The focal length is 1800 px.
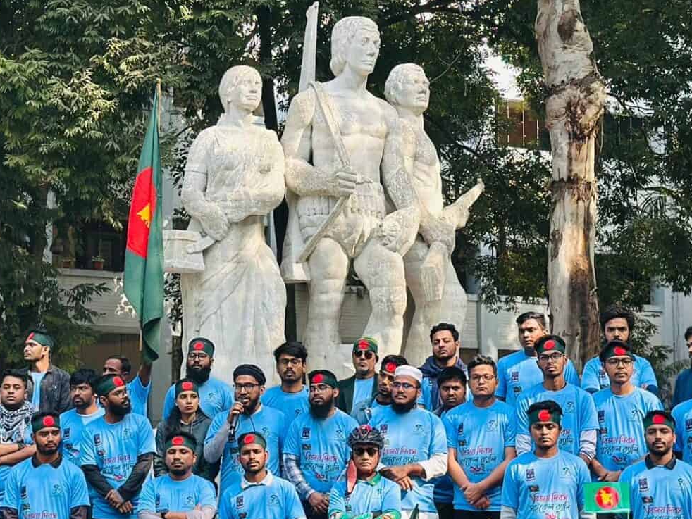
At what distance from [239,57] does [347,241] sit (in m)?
6.93

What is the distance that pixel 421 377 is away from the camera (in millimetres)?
11016

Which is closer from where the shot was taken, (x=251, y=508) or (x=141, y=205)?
(x=251, y=508)

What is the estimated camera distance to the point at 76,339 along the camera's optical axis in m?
22.5

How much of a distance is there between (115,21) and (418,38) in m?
5.63

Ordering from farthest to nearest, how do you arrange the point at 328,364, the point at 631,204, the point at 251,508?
the point at 631,204 > the point at 328,364 > the point at 251,508

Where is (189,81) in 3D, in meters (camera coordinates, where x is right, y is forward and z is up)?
(-1.79, 20.64, 2.05)

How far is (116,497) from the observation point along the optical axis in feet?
34.0

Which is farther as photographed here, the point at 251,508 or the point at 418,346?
the point at 418,346

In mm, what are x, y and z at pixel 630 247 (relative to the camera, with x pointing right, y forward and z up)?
(3984, 25631, 169)

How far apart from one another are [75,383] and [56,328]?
11273 millimetres

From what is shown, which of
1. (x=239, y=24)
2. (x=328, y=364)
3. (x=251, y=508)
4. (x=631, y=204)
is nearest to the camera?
(x=251, y=508)

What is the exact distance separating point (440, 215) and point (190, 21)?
21.0 ft

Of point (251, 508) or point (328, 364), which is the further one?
point (328, 364)

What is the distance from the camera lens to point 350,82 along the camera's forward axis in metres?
15.1

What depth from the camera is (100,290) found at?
84.5 ft

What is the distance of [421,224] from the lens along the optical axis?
15.1 meters

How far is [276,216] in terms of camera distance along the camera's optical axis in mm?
22100

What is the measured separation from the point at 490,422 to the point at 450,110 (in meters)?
14.1

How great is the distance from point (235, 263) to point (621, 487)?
548 centimetres

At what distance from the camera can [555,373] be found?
10968 mm

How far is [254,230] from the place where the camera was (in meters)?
14.6

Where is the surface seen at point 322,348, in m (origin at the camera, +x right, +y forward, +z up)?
(-0.19, 14.76, -0.73)
